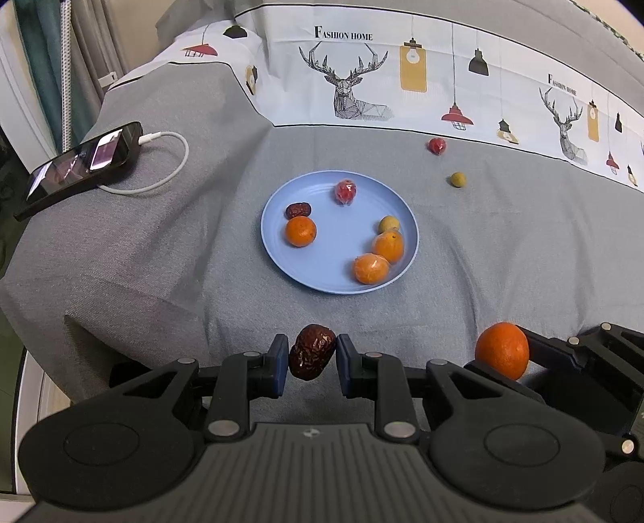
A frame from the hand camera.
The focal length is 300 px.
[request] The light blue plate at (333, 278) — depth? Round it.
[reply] The picture puts the light blue plate at (333, 278) at a depth of 35 cm.
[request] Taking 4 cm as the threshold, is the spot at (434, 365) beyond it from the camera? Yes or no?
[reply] Yes.
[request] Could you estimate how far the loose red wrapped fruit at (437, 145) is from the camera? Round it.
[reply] The loose red wrapped fruit at (437, 145) sits 48 cm from the camera.
